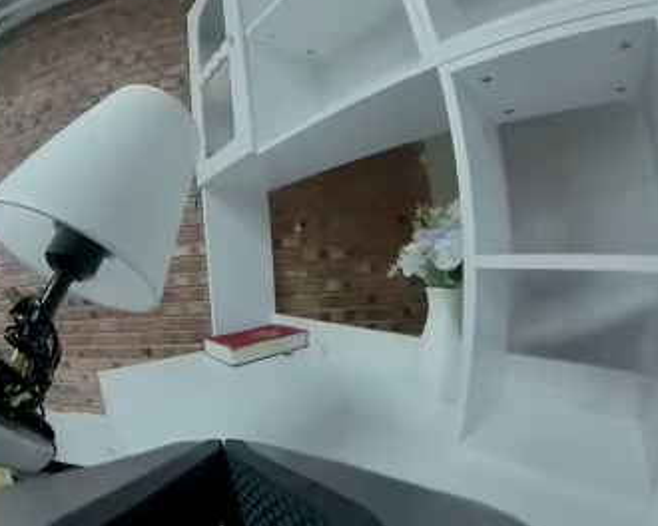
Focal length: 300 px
Tell me the distance between the camera and the lamp seen at <96, 190>. [cm]
Answer:
15.0
Tell me how far into the scene point <427, 385> sits, measured from the camera. [cm]
Answer:
52.5
Say whether point <485, 349> is located less than 20 centimetres from the camera that shot this.
Answer:
no
Please tell me the depth of point <425, 419> as seen from the camera. [cm]
Answer:
45.9
Taking point <140, 419> as the reference, how far behind it is point <10, 126> in depth? [cm]
Answer:
48.0
How distant is the lamp seen at <96, 190> from point <417, 258>? [cm]
Answer:
47.5
what is distance of point <417, 258> to the camera
[cm]
Answer:
52.4
